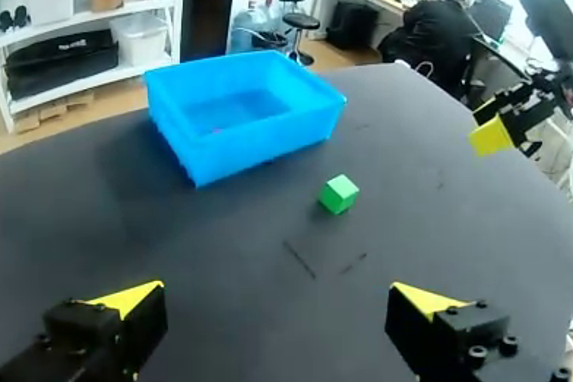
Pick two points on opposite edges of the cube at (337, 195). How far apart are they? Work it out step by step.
Actual size ≈ 4.4 cm
Edge pixels: (324, 209), (351, 182)
Apparent size = √((351 − 324)² + (209 − 182)²) = 38 px
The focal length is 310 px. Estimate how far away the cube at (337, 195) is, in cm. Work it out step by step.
Distance from the camera = focal length × actual size / apparent size = 310 × 4.4 / 38 = 35.9 cm
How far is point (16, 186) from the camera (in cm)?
27.8
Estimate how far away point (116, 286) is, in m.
0.235
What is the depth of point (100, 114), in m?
1.500
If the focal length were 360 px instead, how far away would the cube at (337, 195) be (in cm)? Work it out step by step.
Distance from the camera = focal length × actual size / apparent size = 360 × 4.4 / 38 = 41.7 cm
